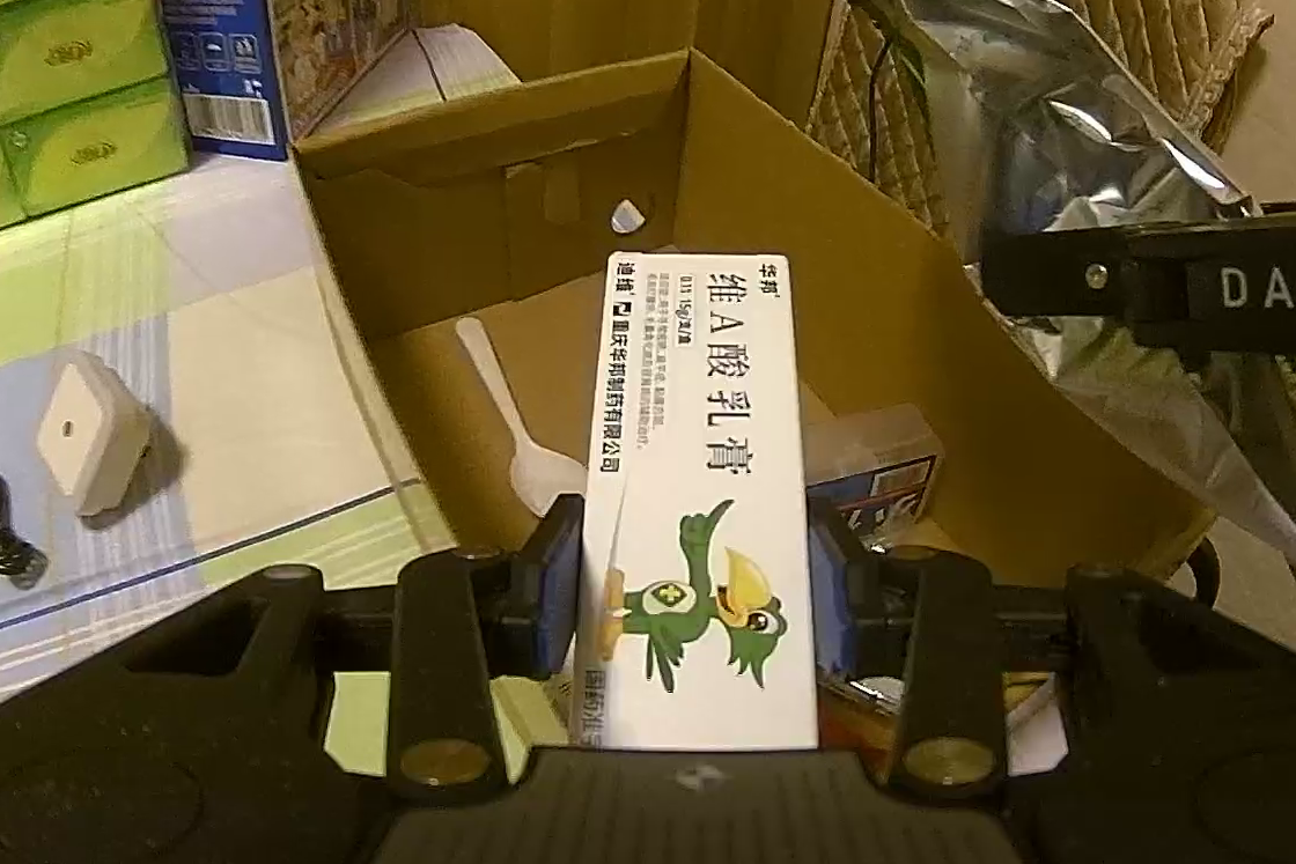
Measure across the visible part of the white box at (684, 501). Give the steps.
Physical span ≈ 3.6 cm
Edges: (587, 501), (803, 501)
Span in pixels = 803 − 587 = 216 px
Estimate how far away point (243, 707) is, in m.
0.061
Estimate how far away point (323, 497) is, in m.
0.360
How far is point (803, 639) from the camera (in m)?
0.126
